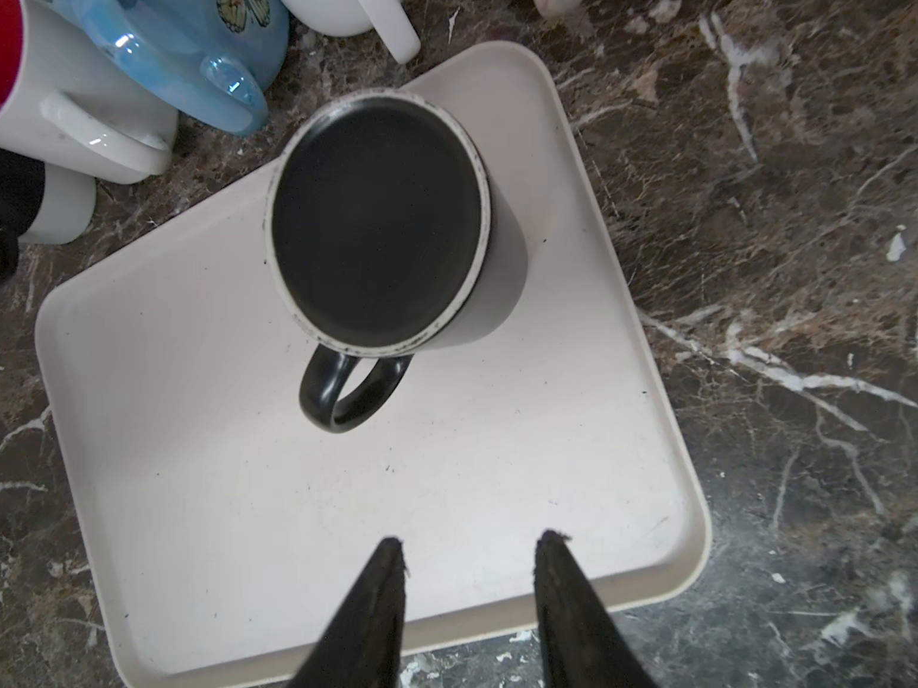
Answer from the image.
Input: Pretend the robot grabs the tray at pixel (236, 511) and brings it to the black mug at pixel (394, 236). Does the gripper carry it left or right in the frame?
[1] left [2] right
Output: [2] right
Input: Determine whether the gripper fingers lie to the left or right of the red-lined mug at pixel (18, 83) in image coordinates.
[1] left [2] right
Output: [2] right
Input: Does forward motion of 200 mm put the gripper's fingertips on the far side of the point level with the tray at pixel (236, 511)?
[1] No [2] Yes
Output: [2] Yes
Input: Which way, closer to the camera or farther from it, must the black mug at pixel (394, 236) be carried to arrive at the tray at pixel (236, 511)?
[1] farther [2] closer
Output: [1] farther
